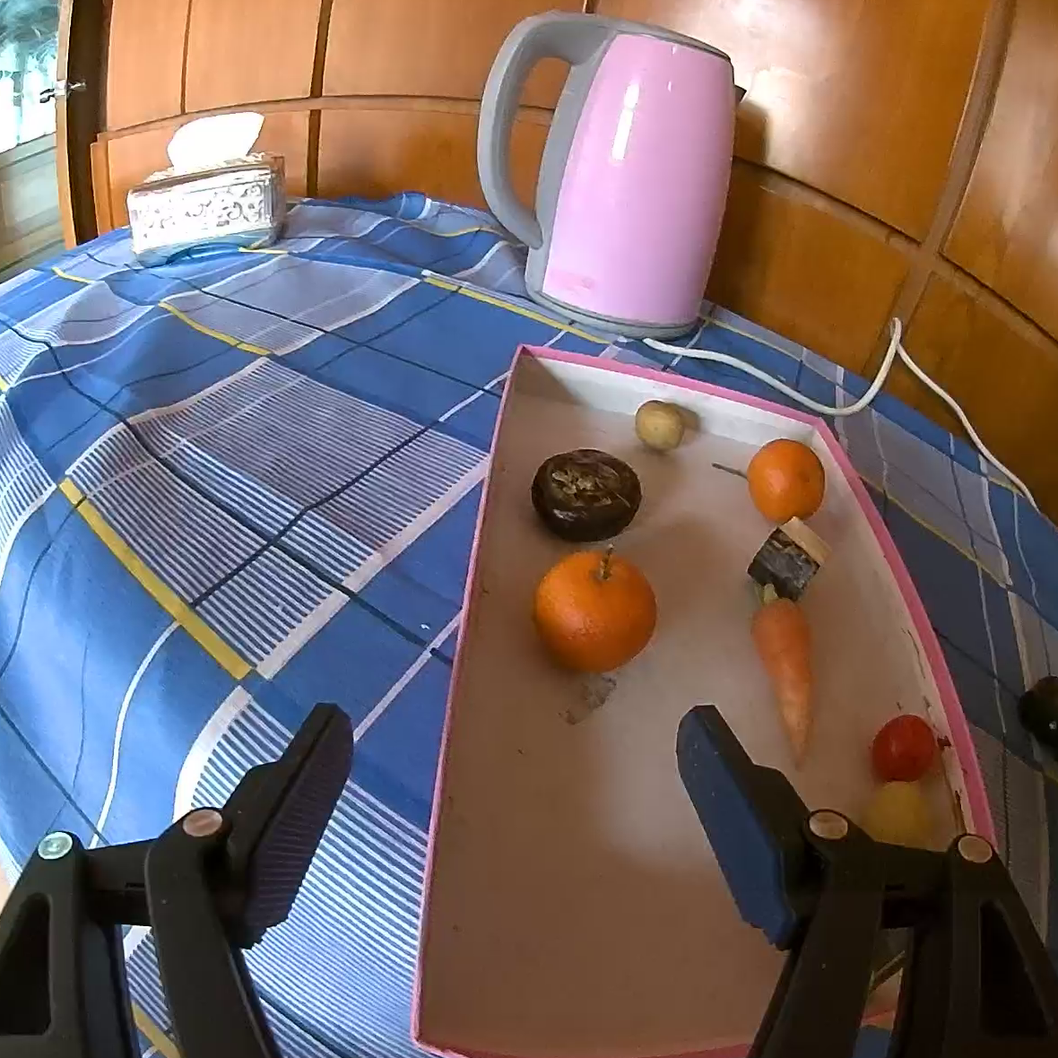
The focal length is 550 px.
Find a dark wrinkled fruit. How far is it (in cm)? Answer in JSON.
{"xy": [586, 494], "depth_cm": 21.3}
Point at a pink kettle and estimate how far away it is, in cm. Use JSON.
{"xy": [620, 180], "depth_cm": 30.2}
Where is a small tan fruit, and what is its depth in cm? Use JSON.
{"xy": [660, 422], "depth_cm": 26.5}
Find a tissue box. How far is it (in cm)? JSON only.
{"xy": [205, 207], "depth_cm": 42.1}
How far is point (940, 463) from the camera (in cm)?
37.5
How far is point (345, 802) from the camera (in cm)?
14.3
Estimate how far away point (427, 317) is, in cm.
36.0
